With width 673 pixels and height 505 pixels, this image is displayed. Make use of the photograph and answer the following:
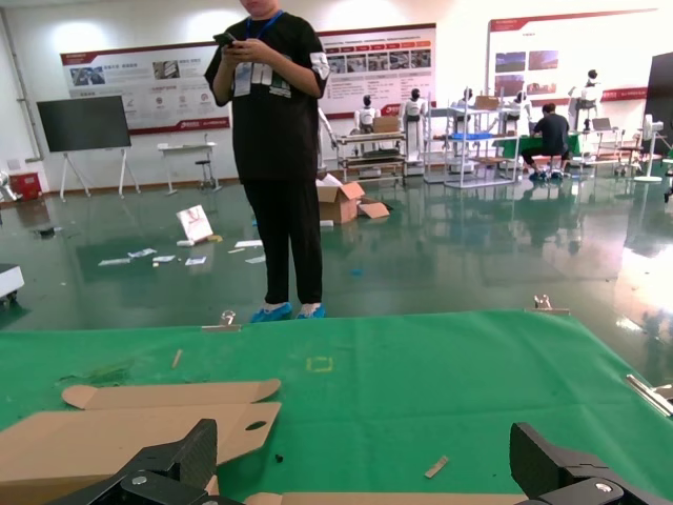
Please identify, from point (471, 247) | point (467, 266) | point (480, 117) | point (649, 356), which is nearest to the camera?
point (649, 356)

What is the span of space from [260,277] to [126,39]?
16.770 ft

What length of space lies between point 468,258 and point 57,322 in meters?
2.854

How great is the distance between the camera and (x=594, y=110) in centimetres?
570.8

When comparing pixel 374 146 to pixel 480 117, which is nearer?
pixel 480 117

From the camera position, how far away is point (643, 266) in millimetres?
2879

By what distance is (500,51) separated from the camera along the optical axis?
5.499 metres

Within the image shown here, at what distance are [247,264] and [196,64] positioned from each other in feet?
14.280

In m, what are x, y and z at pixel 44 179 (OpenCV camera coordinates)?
(-4.533, -1.169, 6.283)

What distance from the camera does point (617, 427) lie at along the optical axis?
0.462 meters

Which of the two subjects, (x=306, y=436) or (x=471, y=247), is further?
(x=471, y=247)

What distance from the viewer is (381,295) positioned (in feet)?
8.759

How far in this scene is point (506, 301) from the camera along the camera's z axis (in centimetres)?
251.6

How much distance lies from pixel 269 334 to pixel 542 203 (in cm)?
478.7

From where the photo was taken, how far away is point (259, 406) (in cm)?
52.8

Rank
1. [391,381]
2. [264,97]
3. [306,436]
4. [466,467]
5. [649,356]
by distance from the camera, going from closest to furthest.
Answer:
[466,467] < [306,436] < [391,381] < [264,97] < [649,356]

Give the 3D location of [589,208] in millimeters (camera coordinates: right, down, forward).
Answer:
(2721, -503, 4435)

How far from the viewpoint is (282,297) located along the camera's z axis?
2265 millimetres

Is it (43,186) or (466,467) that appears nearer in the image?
(466,467)

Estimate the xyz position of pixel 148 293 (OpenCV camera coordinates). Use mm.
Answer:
(-1309, 261, 2829)

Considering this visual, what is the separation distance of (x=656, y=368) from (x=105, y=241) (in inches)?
179.81

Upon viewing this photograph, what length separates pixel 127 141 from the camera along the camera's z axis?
609.2cm

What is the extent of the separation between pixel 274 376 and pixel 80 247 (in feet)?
14.001
